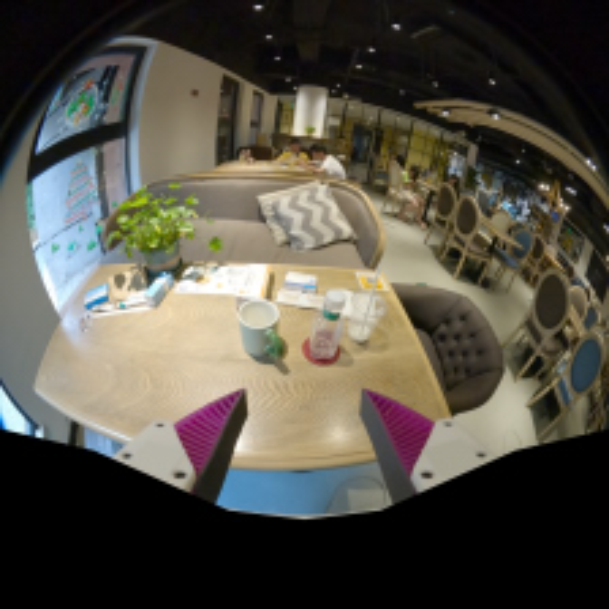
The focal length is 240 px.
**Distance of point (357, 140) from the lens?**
approx. 4978 millimetres

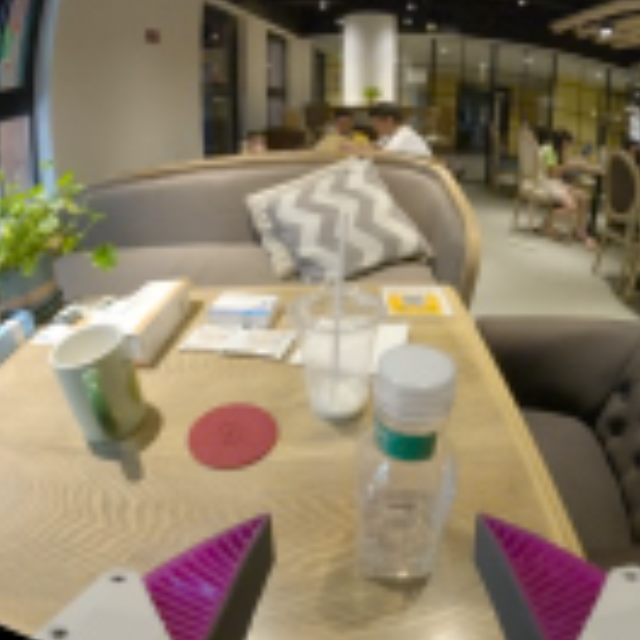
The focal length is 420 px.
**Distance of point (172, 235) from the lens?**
approx. 1611 millimetres

